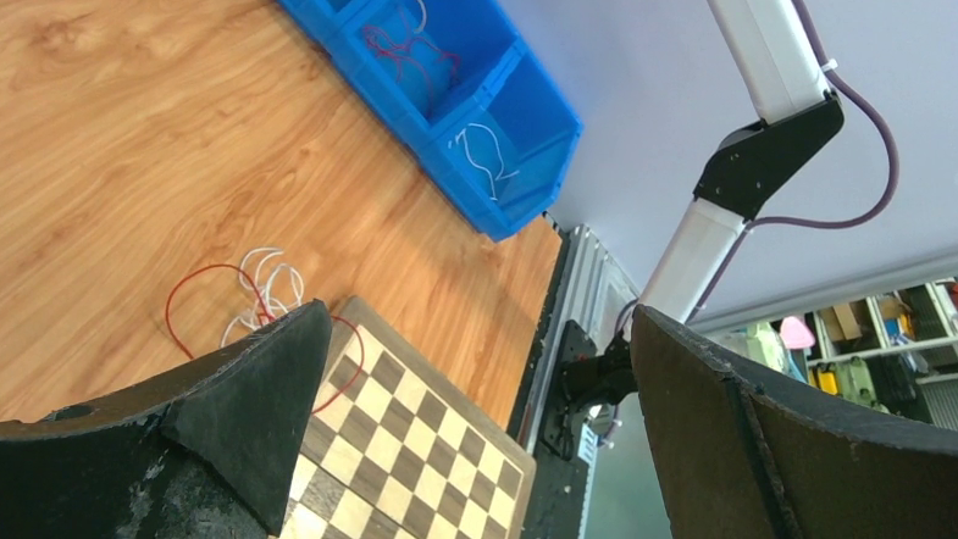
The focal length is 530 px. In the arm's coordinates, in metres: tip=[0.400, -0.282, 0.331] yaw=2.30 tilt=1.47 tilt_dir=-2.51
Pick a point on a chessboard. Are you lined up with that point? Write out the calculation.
Chessboard: at (408, 454)
Going straight down, the gripper lands at: (147, 457)
Gap right in the image ≈ 0.202 m
Gap up in the image ≈ 0.026 m
Image right, in the arm's axes = (cos(yaw), sin(yaw)) = (cos(2.30), sin(2.30)) = (-0.666, 0.746)
Image up, in the arm's axes = (-sin(yaw), cos(yaw)) = (-0.746, -0.666)
Move = gap right · image right + gap up · image up = 0.202 · (-0.666, 0.746) + 0.026 · (-0.746, -0.666) = (-0.154, 0.133) m
Target = tip + move = (0.400, -0.282) + (-0.154, 0.133) = (0.246, -0.149) m
Distance to move = √((-0.154)² + 0.133²) = 0.203 m
Lined up (within 0.02 m)? 0.203 ≥ 0.02, so no
